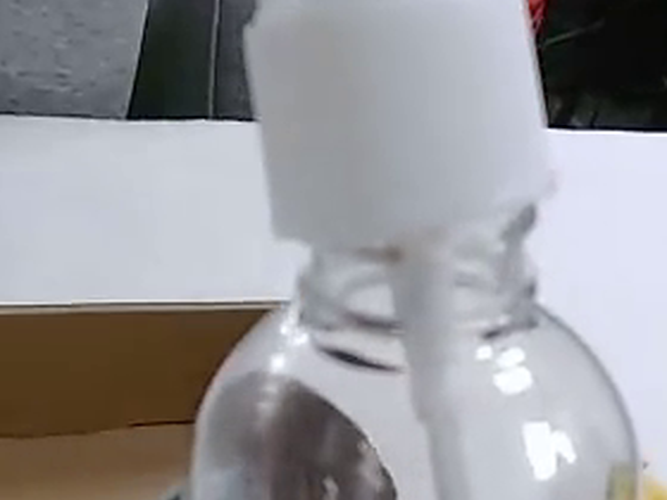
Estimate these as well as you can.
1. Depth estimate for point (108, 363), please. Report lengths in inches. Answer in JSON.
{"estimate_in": 13.1}
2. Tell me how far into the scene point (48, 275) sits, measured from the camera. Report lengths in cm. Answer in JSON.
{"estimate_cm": 40.6}
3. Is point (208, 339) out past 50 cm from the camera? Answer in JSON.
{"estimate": false}
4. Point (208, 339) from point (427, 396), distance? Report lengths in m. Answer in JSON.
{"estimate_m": 0.225}
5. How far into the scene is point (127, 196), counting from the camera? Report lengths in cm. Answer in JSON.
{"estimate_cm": 45.7}
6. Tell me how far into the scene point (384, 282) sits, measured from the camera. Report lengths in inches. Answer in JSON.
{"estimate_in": 4.7}
